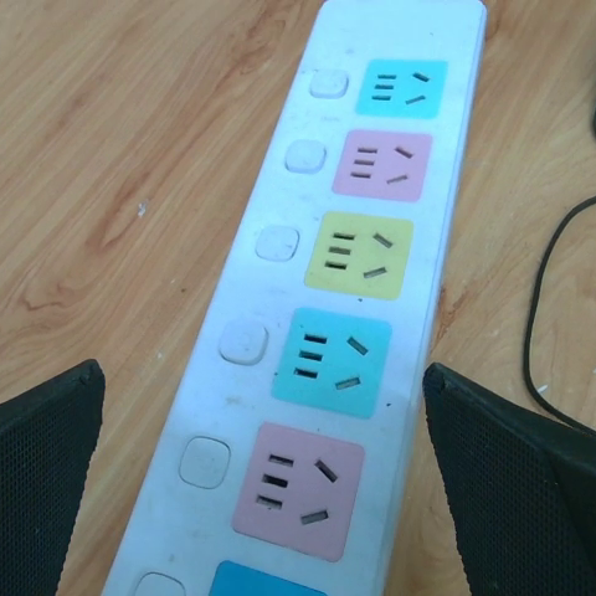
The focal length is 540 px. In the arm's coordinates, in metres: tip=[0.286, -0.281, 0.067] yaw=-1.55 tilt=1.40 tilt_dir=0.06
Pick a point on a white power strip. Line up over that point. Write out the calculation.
White power strip: at (267, 508)
Where the gripper would land: (281, 403)
Gap right in the picture ≈ -0.005 m
Gap up in the picture ≈ -0.032 m
Picture right, in the arm's axes = (cos(yaw), sin(yaw)) = (cos(-1.55), sin(-1.55)) = (0.021, -1.000)
Picture up, in the arm's axes = (-sin(yaw), cos(yaw)) = (1.000, 0.021)
Move = gap right × picture right + gap up × picture up = -0.005 × (0.021, -1.000) + (-0.032) × (1.000, 0.021) = (-0.032, 0.004) m
New position = tip + move = (0.286, -0.281) + (-0.032, 0.004) = (0.254, -0.277) m
Distance to move = √((-0.032)² + 0.004²) = 0.032 m
Lined up to begin with (within 0.02 m)? 0.032 ≥ 0.02, so no
